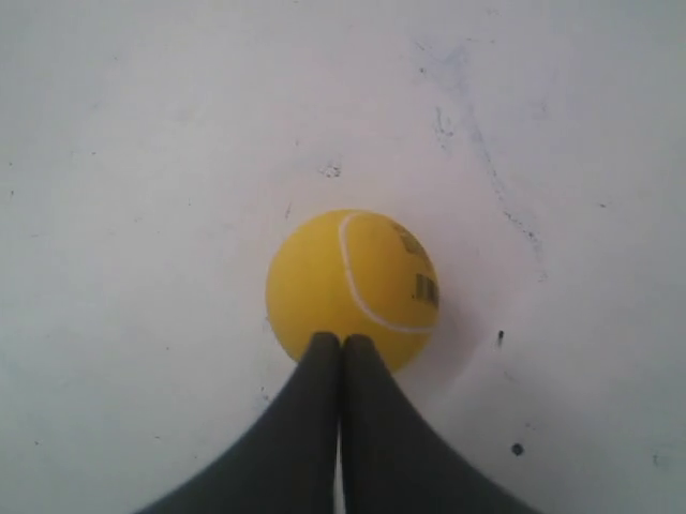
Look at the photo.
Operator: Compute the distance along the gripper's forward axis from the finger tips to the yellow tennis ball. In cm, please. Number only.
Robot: 3.9
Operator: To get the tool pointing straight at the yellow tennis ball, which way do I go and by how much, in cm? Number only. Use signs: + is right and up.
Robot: [0.4, 0.8]
